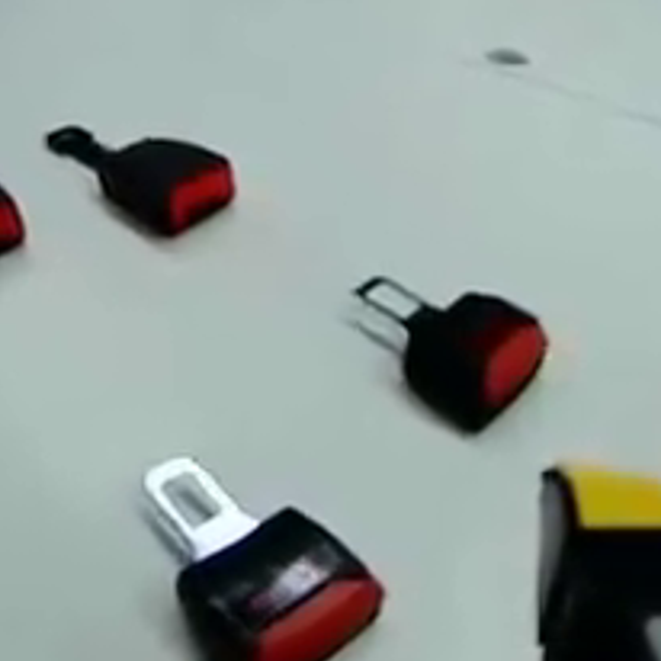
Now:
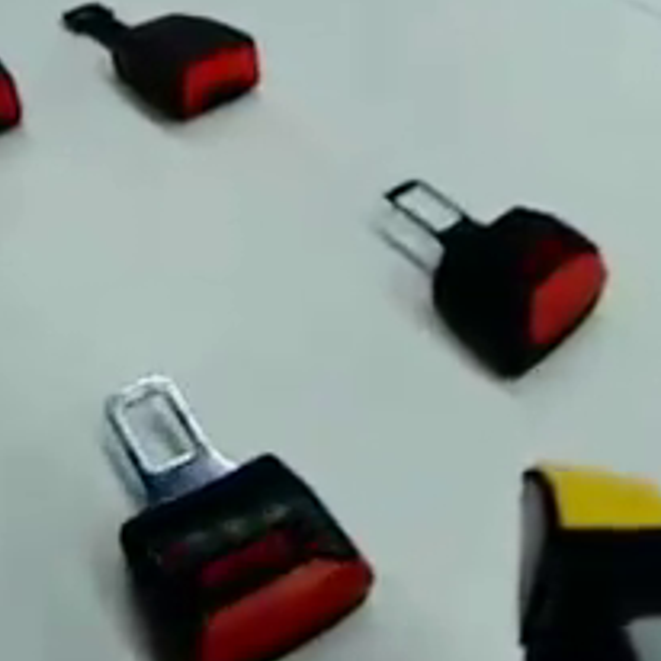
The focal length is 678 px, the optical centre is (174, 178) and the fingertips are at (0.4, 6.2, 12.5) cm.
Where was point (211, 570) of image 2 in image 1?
[254, 599]
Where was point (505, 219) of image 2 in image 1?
[459, 304]
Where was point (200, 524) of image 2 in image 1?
[241, 565]
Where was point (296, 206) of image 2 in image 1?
[279, 306]
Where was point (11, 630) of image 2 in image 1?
out of view
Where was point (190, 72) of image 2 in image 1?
[176, 192]
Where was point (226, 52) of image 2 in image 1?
[205, 173]
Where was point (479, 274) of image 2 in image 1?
[440, 351]
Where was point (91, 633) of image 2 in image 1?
out of view
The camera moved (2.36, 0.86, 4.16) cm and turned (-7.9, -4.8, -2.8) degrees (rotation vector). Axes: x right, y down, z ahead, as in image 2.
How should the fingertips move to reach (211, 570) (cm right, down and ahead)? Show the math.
Same point in image 1: (254, 599)
Lens distortion: too large to triangulate
Depth by eye ≈ 13.2 cm
Right of the camera ≈ 0.8 cm
Down from the camera ≈ 8.7 cm
From the fingertips = (right, down, depth) − fingertips = (0.8, 8.7, 13.2) − (0.4, 6.2, 12.5) = (0.4, 2.5, 0.7) cm
Between the fingers? no
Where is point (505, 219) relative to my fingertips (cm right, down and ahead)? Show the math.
Same point in image 1: (459, 304)
Lens distortion: too large to triangulate
Depth by eye ≈ 21.4 cm
Right of the camera ≈ 11.4 cm
Down from the camera ≈ 1.4 cm
From the fingertips = (right, down, depth) − fingertips = (11.4, 1.4, 21.4) − (0.4, 6.2, 12.5) = (11.0, -4.8, 8.9) cm
Between the fingers? no
